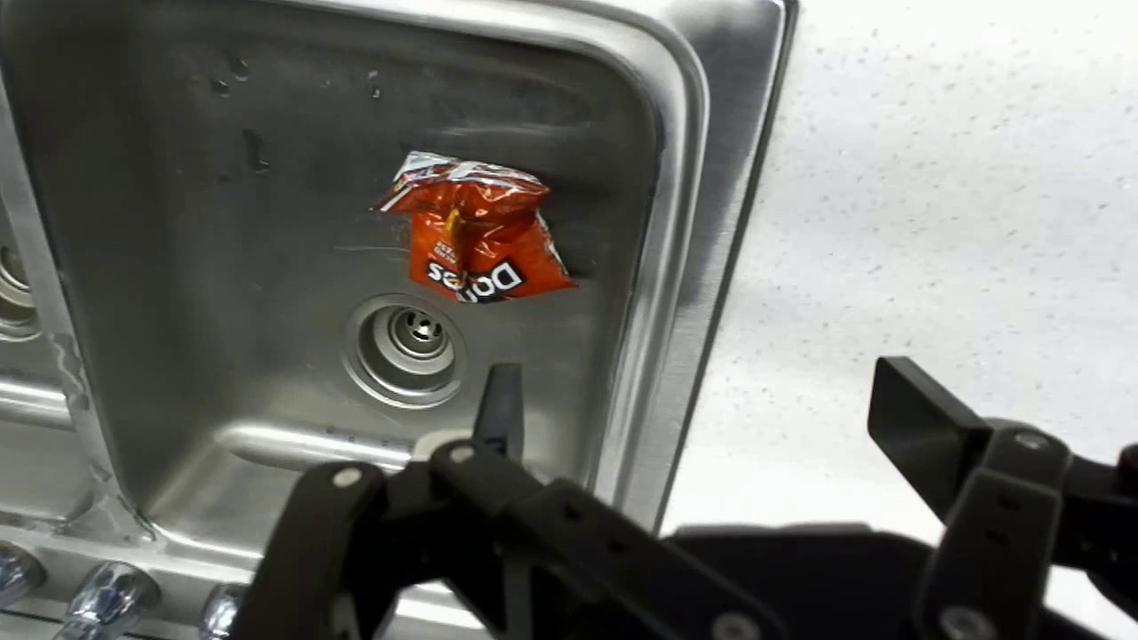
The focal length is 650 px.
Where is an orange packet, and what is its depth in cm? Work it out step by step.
Pixel: (484, 236)
Edges: (453, 158), (491, 301)
Span in pixels = √((491 - 453)² + (301 - 158)²) = 148 px
Real span ≈ 10.7 cm
Depth = focal length × real span / span in pixels = 650 × 10.7 / 148 = 47.0 cm
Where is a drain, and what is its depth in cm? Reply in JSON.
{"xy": [405, 351], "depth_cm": 60.5}
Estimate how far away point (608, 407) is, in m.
0.416
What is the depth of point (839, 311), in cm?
36.0
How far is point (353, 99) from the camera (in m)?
0.461
